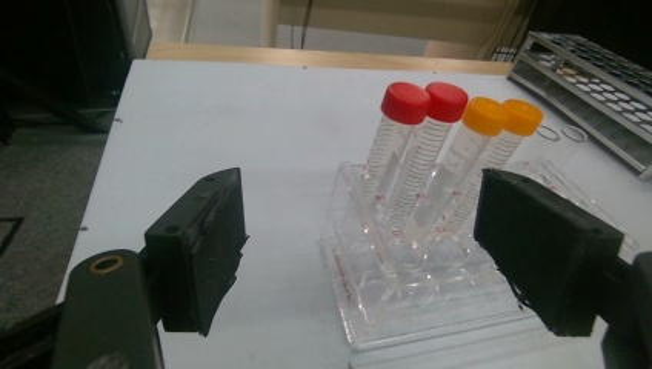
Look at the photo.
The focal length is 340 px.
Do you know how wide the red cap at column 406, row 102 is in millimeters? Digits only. 20
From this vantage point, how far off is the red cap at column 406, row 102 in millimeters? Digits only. 144
